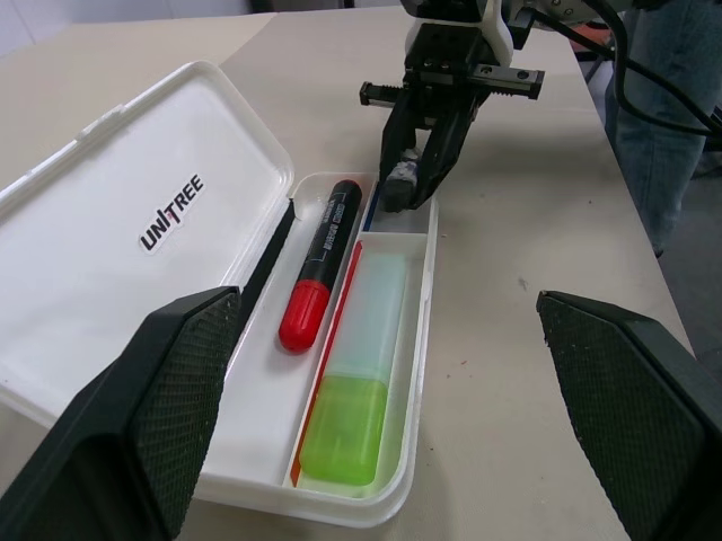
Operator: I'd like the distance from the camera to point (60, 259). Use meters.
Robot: Its depth is about 0.155 meters.
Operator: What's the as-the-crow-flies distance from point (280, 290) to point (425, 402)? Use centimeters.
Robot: It's about 9.4 centimeters.
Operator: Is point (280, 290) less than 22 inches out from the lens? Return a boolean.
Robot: True
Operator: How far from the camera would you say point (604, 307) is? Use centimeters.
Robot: 8.5 centimeters, roughly.
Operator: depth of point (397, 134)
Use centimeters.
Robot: 25.2 centimeters or so.
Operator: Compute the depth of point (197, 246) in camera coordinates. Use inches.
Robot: Its depth is about 8.0 inches.
